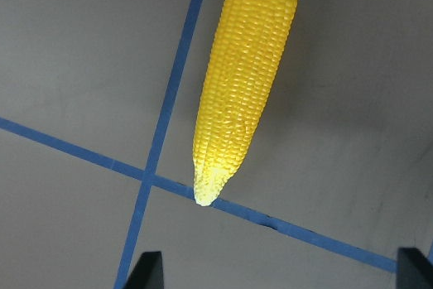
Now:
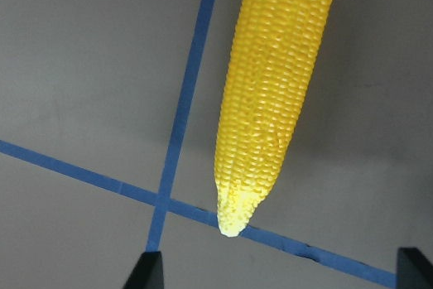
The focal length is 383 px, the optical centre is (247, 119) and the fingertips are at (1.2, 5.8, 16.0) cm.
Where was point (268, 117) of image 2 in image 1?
[237, 108]
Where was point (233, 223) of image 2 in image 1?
[206, 194]
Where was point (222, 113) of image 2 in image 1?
[201, 103]
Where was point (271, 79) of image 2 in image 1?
[241, 78]
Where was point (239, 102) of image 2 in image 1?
[214, 95]
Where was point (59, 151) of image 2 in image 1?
[60, 132]
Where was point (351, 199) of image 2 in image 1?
[305, 179]
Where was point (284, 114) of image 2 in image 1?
[250, 106]
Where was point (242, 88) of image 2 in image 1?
[217, 84]
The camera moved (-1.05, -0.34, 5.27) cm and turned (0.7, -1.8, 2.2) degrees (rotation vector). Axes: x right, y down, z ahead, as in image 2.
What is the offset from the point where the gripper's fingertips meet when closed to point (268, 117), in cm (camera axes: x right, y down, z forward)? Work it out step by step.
Match in image 1: (237, 108)
Lens distortion: small
With the camera's turn undone = (237, 108) rotated by (-0.7, 1.8, -2.2) degrees = (249, 113)
Parallax in x = 249 − 268 = -19 px
Pixels from centre = 249 − 247 = 2 px
Depth = (focal length × move right − pixels from centre × move ahead) ÷ parallax = (383 × (-1.05) − 2 × 5.27) ÷ (-19) = (-402.15 − 10.54) ÷ (-19) = -412.69 ÷ (-19) = 21.7 cm
Right of the camera = (x − centre x) × depth ÷ focal length = (268 − 247) × 21.7 ÷ 383 = 1.2 cm
Down from the camera = (y − centre y) × depth ÷ focal length = (117 − 119) × 21.7 ÷ 383 = -0.1 cm
From the fingertips = (right, down, depth) − fingertips = (1.2, -0.1, 21.7) − (1.2, 5.8, 16.0) = (0.0, -5.9, 5.7) cm
If I closed now, would that point be between the fingertips? no
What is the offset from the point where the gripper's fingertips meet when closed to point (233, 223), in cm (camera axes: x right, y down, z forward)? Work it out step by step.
Match in image 1: (206, 194)
Lens distortion: small
With the camera's turn undone = (206, 194) rotated by (-0.7, 1.8, -2.2) degrees = (221, 200)
Parallax in y = 200 − 223 = -23 px
Pixels from centre = 200 − 119 = 81 px
Depth = (focal length × move down − pixels from centre × move ahead) ÷ parallax = (383 × (-0.34) − 81 × 5.27) ÷ (-23) = (-130.22 − 426.87) ÷ (-23) = -557.09 ÷ (-23) = 24.2 cm
Right of the camera = (x − centre x) × depth ÷ focal length = (233 − 247) × 24.2 ÷ 383 = -0.9 cm
Down from the camera = (y − centre y) × depth ÷ focal length = (223 − 119) × 24.2 ÷ 383 = 6.6 cm
From the fingertips = (right, down, depth) − fingertips = (-0.9, 6.6, 24.2) − (1.2, 5.8, 16.0) = (-2.1, 0.8, 8.2) cm
If I closed now, would that point be between the fingertips? no
